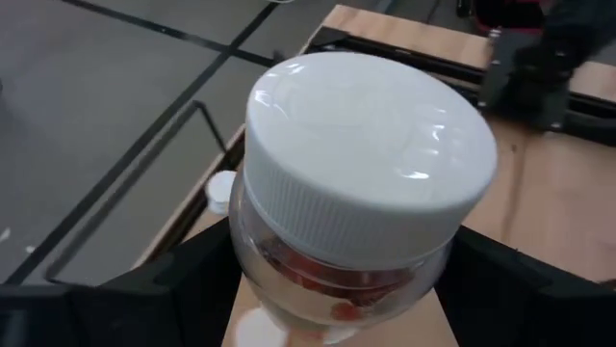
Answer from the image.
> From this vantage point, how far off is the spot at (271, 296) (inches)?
3.4 inches
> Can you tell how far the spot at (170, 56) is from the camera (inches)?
78.9 inches
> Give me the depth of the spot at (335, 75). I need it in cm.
7.3 centimetres
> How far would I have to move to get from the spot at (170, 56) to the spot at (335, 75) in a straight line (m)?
2.262 metres
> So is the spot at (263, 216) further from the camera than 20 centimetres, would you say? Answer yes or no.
no
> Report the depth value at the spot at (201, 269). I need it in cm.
6.9 centimetres
